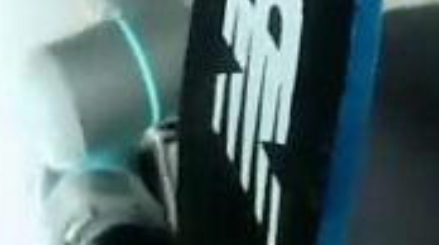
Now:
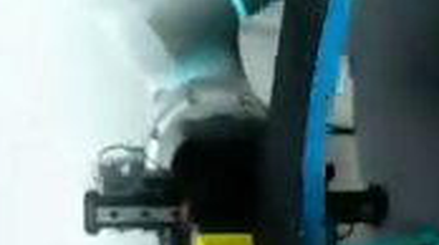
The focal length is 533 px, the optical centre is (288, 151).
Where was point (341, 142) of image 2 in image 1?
hidden
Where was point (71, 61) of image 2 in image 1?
[5, 64]
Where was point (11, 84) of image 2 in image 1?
out of view
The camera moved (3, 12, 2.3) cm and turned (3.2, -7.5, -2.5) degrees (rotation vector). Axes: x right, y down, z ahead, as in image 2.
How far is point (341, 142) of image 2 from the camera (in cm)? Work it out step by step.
In image 1: hidden, so can't triangulate
Depth by eye ≈ 309.0 cm
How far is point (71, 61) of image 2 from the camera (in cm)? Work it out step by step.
In image 1: (5, 64)
Lens distortion: too large to triangulate
Depth by eye ≈ 281.5 cm
